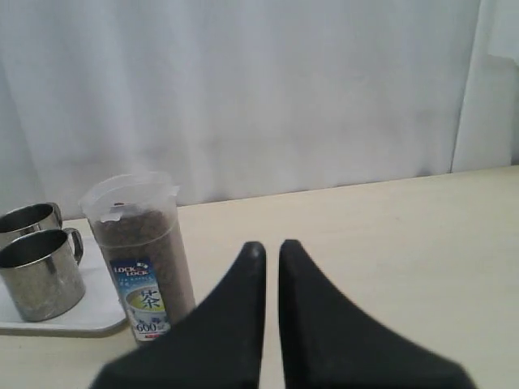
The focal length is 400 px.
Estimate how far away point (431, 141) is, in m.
0.711
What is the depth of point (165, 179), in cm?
37.9
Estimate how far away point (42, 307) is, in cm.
47.4
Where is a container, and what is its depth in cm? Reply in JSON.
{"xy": [130, 208], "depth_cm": 33.6}
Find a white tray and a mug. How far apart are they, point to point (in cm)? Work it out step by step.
White tray: pixel (98, 315), depth: about 47.2 cm
Mug: pixel (40, 262), depth: about 45.6 cm
Gap across the image: about 8.8 cm
Depth gap = 47.2 - 45.6 = 1.6 cm
Total distance = sqrt(gap across the image^2 + depth gap^2) = sqrt(8.8^2 + 1.6^2) = 8.9 cm
